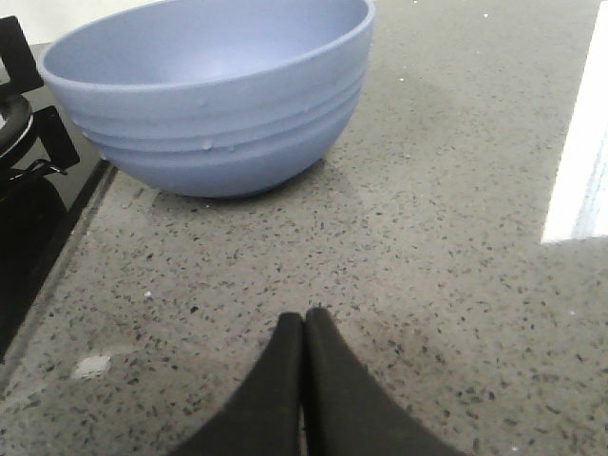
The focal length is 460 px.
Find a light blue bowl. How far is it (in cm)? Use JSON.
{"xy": [212, 99], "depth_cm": 15.8}
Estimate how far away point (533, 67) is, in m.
0.321
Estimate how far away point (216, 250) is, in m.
0.200
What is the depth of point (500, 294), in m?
0.165
